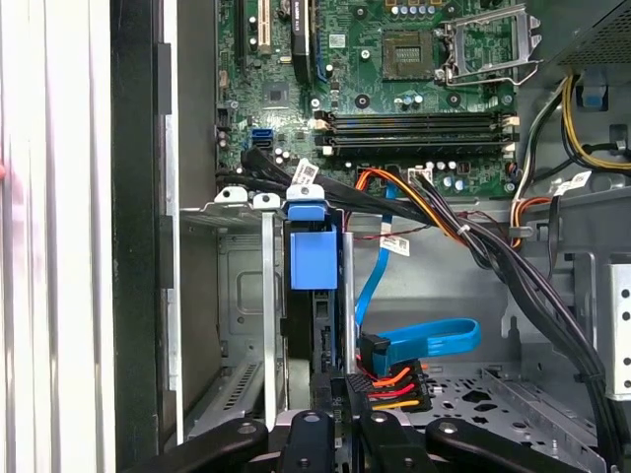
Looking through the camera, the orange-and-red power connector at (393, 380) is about 0.183 m away.
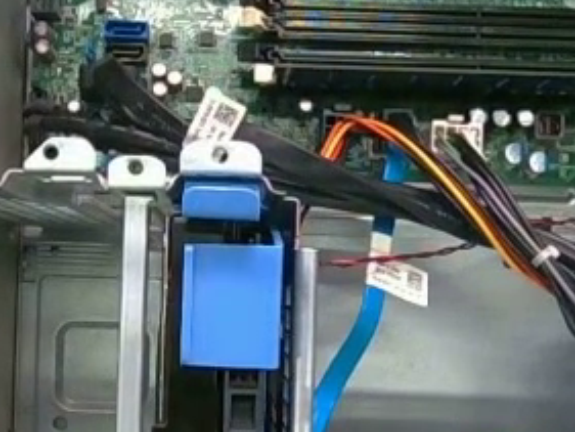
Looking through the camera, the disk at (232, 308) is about 0.172 m away.
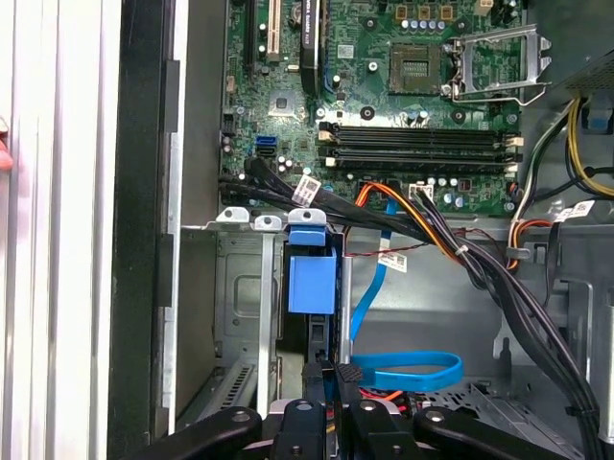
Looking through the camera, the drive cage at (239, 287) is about 0.329 m away.
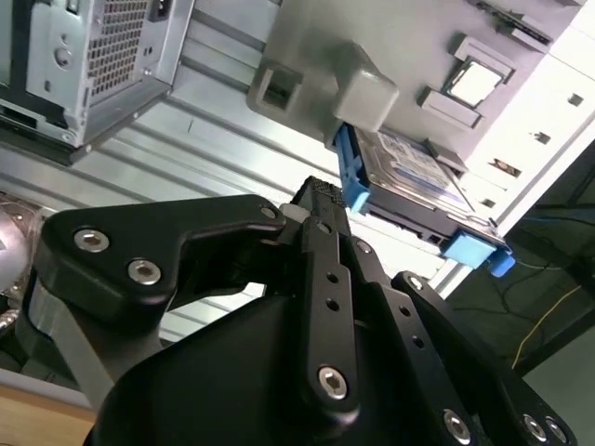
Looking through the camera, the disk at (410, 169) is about 0.267 m away.
